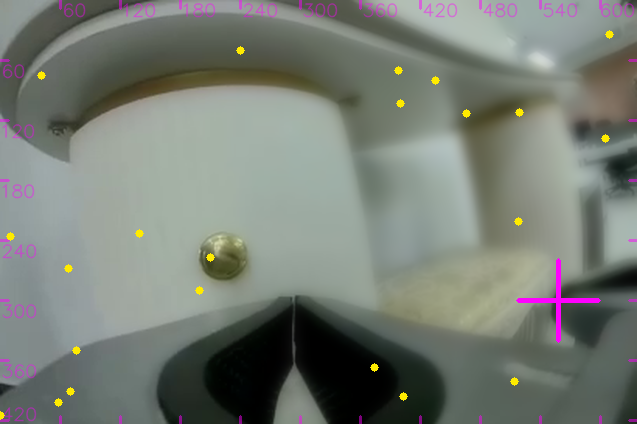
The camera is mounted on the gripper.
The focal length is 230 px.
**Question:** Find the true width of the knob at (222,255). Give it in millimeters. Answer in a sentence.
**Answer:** It measures about 29 mm.

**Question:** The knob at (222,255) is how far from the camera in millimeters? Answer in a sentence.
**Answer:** I'd say 131 mm.

